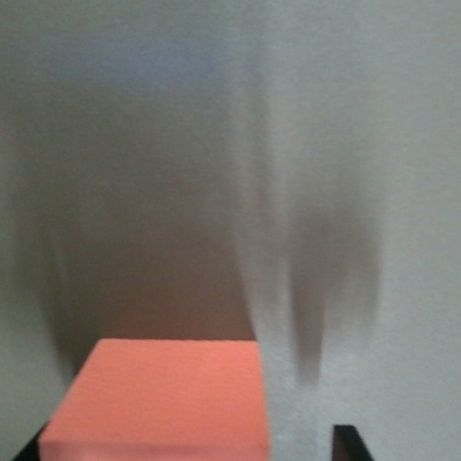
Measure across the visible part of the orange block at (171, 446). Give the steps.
Real size ≈ 5.7 cm
Opposite edges: (39, 446), (268, 446)
Size in pixels = 268 - 39 = 229 px
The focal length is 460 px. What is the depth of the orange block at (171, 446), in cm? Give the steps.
Depth = focal length × real size / size in pixels = 460 × 5.7 / 229 = 11.4 cm
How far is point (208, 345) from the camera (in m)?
0.166
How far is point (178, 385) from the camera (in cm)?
13.9
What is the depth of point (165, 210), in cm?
15.6
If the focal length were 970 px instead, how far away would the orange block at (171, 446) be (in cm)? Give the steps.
Depth = focal length × real size / size in pixels = 970 × 5.7 / 229 = 24.1 cm
